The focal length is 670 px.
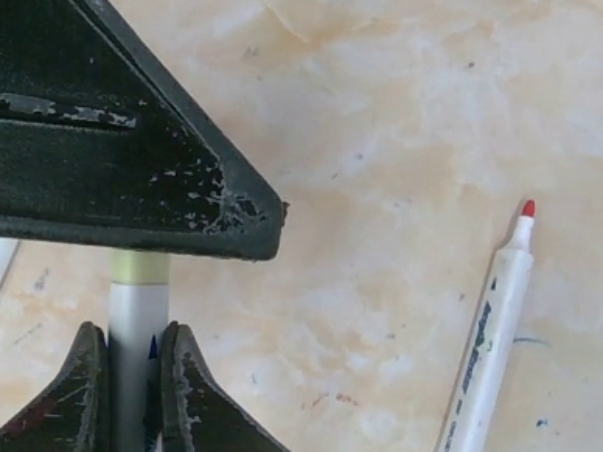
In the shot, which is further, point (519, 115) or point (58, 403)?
point (519, 115)

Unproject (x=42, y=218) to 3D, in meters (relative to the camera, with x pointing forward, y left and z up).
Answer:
(0.112, 0.045, 0.001)

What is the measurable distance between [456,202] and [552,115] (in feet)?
0.154

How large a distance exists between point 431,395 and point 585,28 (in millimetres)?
149

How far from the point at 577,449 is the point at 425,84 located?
0.468ft

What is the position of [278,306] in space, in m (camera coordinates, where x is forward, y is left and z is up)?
(0.266, 0.010, -0.032)

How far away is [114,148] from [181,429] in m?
0.056

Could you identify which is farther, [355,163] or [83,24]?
[355,163]

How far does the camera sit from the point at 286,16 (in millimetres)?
295

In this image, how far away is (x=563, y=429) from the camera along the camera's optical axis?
247mm

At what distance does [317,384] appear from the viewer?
25.8cm

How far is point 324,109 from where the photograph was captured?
28.3cm

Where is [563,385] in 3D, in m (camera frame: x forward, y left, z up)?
(0.250, -0.087, -0.055)

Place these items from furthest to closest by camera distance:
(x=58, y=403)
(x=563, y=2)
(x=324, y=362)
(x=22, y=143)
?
(x=563, y=2), (x=324, y=362), (x=22, y=143), (x=58, y=403)

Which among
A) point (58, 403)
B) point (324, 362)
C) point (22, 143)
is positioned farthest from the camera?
point (324, 362)

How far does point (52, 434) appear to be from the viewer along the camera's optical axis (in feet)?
0.265

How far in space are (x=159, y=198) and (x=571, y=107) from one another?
19.8 cm

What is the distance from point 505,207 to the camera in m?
0.267

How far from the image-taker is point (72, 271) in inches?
10.97

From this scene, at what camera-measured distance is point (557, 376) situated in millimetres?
251

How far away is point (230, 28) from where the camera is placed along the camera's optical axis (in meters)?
0.296

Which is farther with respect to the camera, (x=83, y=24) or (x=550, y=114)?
(x=550, y=114)

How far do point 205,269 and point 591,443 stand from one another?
0.485 feet
